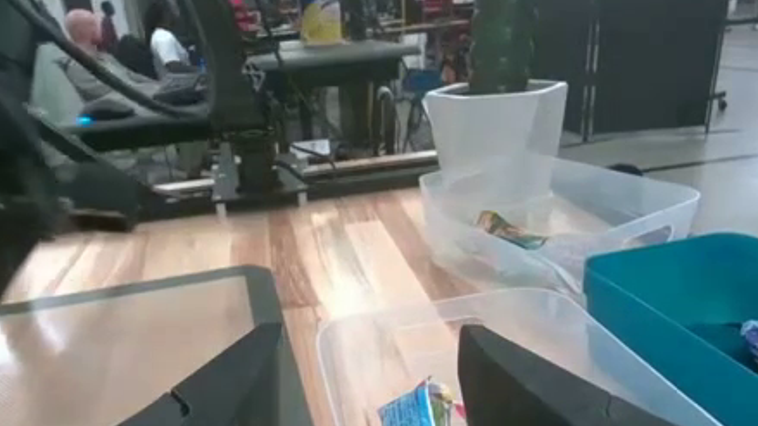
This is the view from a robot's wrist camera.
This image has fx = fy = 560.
the blue bin at (x=669, y=290) separation from fingertips = 369 mm
